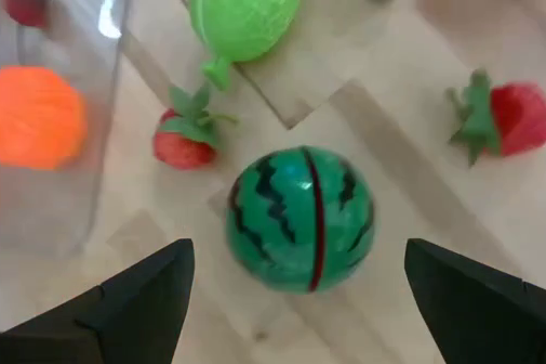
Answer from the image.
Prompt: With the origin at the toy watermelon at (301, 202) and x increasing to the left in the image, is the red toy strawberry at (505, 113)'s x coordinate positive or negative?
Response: negative

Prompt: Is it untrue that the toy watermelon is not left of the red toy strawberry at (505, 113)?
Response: yes

